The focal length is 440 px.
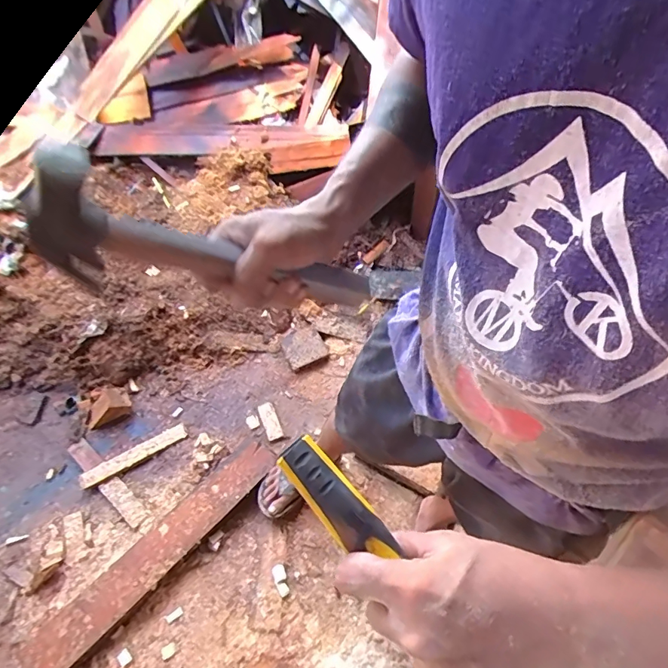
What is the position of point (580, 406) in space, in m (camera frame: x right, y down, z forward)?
(0.148, 0.044, 0.266)

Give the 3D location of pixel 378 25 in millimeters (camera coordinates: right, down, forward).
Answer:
(153, -1069, 1526)

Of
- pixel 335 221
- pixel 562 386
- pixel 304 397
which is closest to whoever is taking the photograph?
pixel 562 386

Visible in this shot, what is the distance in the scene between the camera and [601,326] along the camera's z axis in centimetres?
22.4

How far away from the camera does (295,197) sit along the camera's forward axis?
1570 mm

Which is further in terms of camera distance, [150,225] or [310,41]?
[310,41]

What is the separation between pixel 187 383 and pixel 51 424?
1.477ft

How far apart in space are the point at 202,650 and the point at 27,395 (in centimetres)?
95.7

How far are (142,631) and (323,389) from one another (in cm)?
75.1

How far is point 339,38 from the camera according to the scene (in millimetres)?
1638

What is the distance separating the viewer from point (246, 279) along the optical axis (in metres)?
0.342

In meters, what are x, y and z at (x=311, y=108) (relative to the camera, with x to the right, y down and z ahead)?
(-0.086, -0.840, 1.645)

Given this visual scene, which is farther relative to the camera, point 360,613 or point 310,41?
point 310,41

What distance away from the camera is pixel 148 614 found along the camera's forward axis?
1055mm

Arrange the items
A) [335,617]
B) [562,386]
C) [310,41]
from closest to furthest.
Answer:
[562,386], [335,617], [310,41]

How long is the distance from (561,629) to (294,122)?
1.735 meters

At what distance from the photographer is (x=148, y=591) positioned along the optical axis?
3.482 feet

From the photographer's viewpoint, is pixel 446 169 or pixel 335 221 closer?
pixel 446 169

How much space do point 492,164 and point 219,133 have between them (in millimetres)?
1620

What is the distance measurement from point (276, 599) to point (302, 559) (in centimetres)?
10.5

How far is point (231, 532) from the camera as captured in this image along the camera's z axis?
1147 mm

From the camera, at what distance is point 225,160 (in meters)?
1.577

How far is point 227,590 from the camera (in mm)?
1075
